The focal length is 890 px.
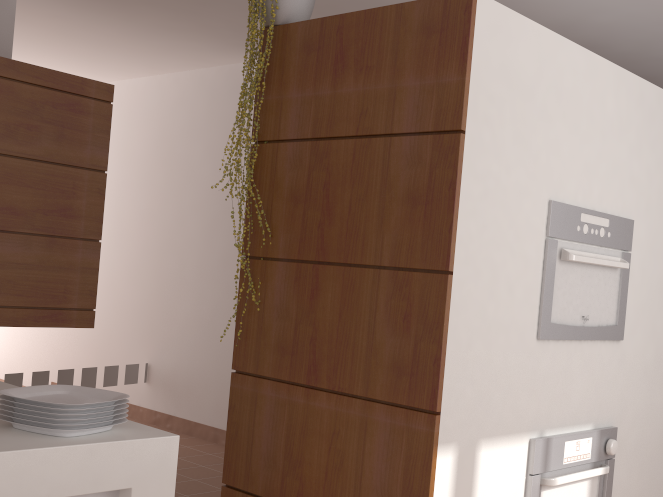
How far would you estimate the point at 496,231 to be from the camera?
8.71 ft

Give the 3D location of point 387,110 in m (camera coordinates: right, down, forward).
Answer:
(0.17, -0.42, 2.70)

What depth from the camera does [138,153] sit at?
6.64 meters

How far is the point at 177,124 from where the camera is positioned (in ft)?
20.8

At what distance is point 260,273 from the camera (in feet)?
9.97

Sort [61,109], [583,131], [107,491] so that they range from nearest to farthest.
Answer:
[107,491] → [583,131] → [61,109]

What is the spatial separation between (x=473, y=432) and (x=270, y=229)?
968mm

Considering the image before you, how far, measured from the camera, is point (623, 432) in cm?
335

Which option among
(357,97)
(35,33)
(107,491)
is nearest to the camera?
(107,491)

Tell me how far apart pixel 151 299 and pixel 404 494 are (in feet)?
13.6

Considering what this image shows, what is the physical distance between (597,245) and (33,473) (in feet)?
7.00

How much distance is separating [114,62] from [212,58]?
2.74 ft

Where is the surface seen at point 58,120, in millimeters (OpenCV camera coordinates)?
(-1275, -596, 4225)

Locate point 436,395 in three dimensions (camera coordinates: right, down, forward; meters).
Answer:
(0.30, 0.42, 2.48)

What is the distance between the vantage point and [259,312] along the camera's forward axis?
3027mm

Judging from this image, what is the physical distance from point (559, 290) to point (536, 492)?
2.20ft

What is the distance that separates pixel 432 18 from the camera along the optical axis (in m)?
2.61

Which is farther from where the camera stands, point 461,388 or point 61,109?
point 61,109

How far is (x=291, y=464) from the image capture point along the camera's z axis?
9.39ft

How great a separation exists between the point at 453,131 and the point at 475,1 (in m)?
0.37

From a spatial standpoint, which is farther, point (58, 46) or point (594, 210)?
point (58, 46)

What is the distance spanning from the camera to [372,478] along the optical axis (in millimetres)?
2622

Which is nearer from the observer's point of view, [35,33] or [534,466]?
[534,466]
